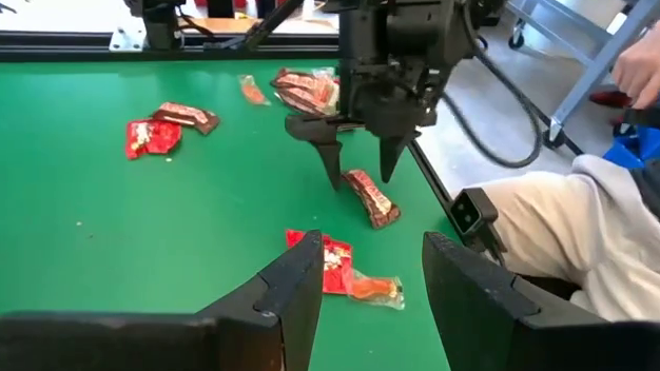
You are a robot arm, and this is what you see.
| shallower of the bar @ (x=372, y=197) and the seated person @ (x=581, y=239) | the bar |
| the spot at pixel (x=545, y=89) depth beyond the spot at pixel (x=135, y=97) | 192cm |
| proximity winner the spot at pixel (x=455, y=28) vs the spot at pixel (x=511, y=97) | the spot at pixel (x=455, y=28) |
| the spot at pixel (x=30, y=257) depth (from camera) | 34cm |
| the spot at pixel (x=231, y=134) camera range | 50cm |
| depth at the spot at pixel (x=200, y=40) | 63cm |
